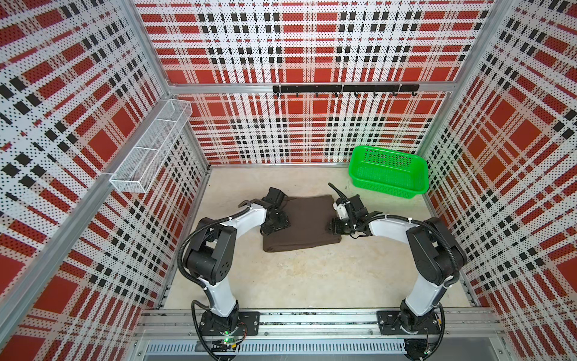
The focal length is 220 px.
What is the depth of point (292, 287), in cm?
83.2
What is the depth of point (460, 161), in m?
0.926
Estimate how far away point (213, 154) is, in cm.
124.4
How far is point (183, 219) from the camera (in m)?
1.065
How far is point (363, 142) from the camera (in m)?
1.199
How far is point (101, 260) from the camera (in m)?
0.626
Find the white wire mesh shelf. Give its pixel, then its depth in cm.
(137, 172), 70.2 cm
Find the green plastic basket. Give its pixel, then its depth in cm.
(398, 173), 119.5 cm
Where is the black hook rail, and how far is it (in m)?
(316, 89), 0.907 m
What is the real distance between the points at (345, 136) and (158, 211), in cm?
93.2
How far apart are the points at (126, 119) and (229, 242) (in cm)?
60.4
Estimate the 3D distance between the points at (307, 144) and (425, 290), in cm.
86.8
